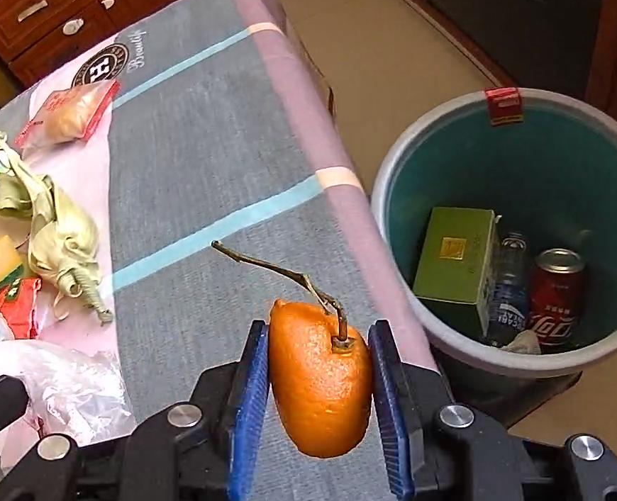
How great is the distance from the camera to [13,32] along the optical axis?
1.083 m

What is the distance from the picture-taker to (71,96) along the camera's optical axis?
36.8cm

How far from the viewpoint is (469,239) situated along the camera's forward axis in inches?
14.74

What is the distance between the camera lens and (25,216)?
11.60 inches

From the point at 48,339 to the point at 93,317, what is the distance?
0.155ft

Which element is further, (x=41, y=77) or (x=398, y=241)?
(x=41, y=77)

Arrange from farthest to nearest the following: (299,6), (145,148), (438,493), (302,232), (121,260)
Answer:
(299,6) > (145,148) > (121,260) > (302,232) > (438,493)

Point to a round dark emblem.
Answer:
(102, 71)

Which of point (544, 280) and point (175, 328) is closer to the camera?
point (175, 328)

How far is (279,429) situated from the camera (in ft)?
0.664

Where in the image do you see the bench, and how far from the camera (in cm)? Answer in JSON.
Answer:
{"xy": [213, 165], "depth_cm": 30.1}

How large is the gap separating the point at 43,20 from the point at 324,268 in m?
1.456

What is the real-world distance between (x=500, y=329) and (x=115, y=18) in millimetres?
1436

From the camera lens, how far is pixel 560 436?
539 millimetres

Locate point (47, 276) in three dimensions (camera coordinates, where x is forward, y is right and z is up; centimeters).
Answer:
(26.7, -18.3, -2.0)

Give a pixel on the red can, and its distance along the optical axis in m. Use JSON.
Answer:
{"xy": [552, 297], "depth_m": 0.402}

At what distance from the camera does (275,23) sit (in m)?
0.392

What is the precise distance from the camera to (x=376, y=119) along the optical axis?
3.044 feet

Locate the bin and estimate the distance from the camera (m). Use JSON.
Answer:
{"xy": [604, 290], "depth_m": 0.355}

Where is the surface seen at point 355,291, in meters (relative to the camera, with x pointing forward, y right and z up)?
(0.224, 0.024, -0.021)
